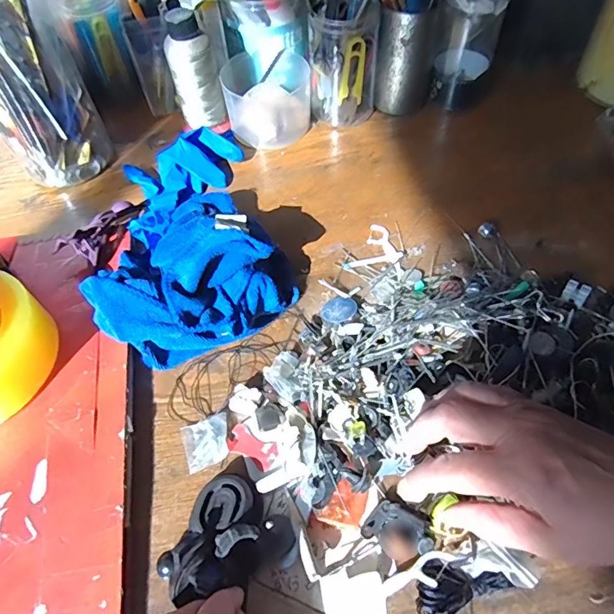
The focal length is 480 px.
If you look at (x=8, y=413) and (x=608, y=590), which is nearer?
(x=608, y=590)

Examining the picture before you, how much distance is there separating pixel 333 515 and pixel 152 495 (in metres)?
0.125

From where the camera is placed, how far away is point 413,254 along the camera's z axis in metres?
0.439

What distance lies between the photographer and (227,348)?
0.394 m

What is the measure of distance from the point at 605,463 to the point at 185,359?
291mm

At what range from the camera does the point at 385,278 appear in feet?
1.382

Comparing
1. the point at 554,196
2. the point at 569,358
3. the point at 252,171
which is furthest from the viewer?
the point at 252,171

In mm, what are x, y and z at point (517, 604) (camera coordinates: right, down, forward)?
(121, 170, 275)

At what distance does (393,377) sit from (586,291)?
176 millimetres

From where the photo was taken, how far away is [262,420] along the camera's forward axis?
35.2cm

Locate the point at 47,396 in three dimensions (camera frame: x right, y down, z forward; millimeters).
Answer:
(-194, 67, 359)

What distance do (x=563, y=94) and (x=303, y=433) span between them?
1.712 ft

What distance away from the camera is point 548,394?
0.338 m

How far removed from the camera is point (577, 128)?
54.2 centimetres

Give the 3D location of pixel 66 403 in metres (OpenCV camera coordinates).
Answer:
(-0.179, 0.072, 0.356)

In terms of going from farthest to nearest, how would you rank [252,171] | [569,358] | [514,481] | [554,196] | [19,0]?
1. [252,171]
2. [554,196]
3. [19,0]
4. [569,358]
5. [514,481]

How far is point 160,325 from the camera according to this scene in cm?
36.1

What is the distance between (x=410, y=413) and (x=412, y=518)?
0.068 metres

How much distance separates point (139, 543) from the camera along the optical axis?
0.306m

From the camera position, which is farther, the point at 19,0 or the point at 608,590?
the point at 19,0

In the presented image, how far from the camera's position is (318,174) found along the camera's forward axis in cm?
51.4

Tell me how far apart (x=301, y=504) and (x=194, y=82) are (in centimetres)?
43.4
